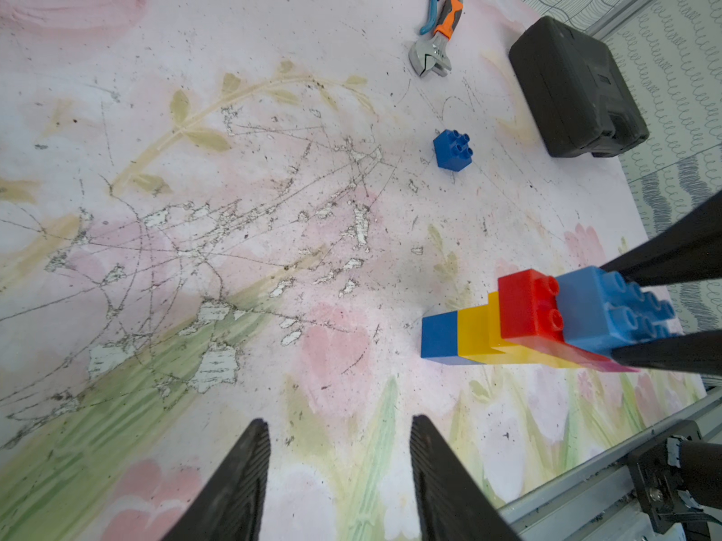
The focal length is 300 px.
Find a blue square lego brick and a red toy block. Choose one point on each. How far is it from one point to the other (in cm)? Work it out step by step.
Blue square lego brick: pixel (613, 314), depth ≈ 13.4 cm
Red toy block: pixel (531, 320), depth ≈ 14.3 cm
Gap across the image ≈ 3.1 cm
Depth gap = 14.3 − 13.4 = 0.9 cm
Distance = √(gap across the image² + depth gap²) = √(3.1² + 0.9²) = 3.2 cm
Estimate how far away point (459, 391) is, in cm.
25.7
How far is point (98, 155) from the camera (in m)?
0.18
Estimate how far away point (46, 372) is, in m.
0.14
